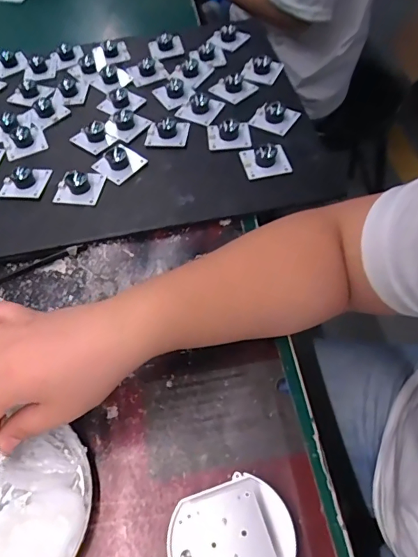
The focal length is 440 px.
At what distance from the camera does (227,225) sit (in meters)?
0.411

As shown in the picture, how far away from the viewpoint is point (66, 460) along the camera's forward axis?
30.0 centimetres

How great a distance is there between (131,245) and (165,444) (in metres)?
0.181

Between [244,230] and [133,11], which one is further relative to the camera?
[133,11]

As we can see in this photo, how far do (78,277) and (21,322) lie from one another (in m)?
0.115

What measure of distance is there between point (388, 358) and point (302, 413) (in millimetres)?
263

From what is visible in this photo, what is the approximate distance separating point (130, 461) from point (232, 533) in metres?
0.093

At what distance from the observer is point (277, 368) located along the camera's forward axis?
1.082ft

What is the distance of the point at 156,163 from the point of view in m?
0.457

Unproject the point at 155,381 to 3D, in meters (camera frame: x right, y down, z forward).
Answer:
(-0.040, 0.077, 0.330)

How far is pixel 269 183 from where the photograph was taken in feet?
1.418

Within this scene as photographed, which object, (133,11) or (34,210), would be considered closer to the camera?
(34,210)

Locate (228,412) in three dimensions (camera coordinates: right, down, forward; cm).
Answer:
(1.4, 9.6, 31.3)

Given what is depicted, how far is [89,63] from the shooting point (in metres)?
0.564

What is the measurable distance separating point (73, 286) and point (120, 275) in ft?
0.136

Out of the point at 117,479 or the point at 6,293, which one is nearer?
the point at 117,479

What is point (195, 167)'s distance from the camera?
0.451 m

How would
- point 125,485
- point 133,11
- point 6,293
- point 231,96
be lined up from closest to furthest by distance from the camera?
point 125,485 → point 6,293 → point 231,96 → point 133,11

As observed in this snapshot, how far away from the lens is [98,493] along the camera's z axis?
289 millimetres

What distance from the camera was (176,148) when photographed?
0.467 m

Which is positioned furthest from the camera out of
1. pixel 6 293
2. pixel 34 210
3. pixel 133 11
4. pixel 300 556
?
pixel 133 11

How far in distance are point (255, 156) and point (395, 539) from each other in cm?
37.9

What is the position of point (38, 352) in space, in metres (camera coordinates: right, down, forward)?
(-0.098, 0.042, 0.251)
